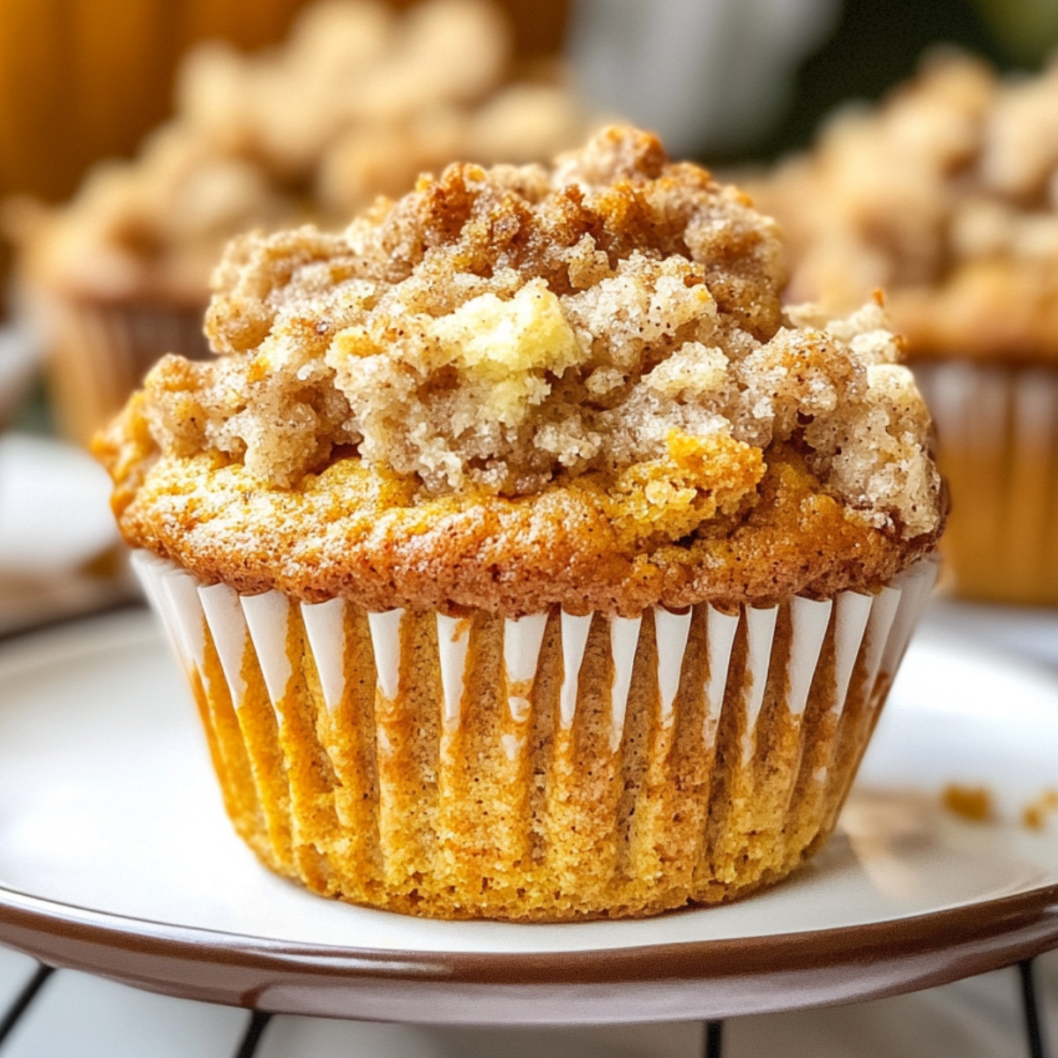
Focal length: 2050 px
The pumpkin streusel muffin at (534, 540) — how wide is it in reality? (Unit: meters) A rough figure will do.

approx. 0.08 m

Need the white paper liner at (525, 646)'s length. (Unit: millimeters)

approx. 68 mm

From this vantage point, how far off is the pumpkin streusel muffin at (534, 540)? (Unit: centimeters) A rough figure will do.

approx. 18 cm

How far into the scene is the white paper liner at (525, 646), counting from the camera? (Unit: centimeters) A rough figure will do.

approx. 19 cm

